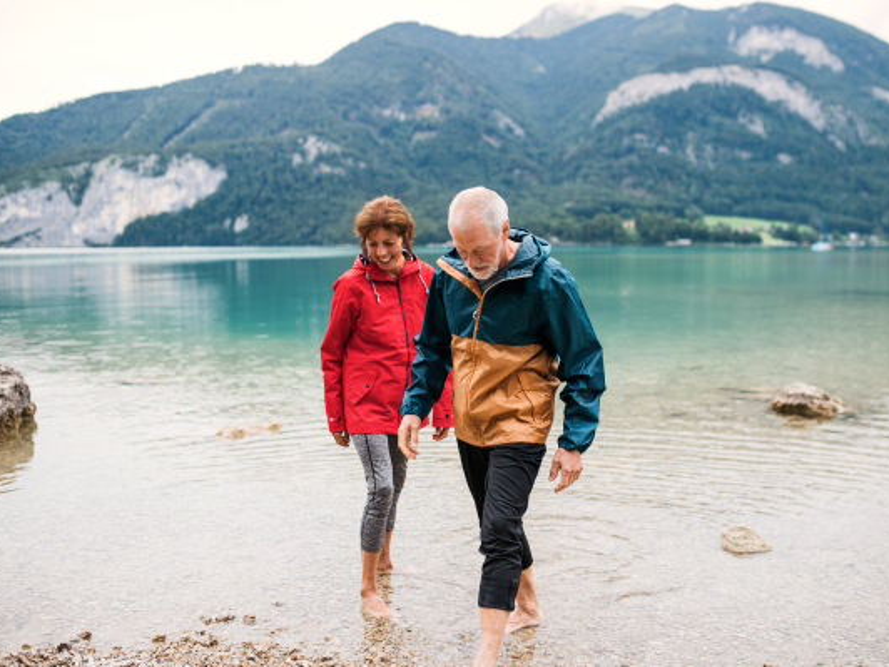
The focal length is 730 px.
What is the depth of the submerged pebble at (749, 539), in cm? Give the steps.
Opposite edges: (721, 545), (771, 545)
Actual size ~ 37.3 cm
Size in pixels = 771 - 721 = 50 px
Distance from the camera = focal length * actual size / size in pixels = 730 * 37.3 / 50 = 544.6 cm
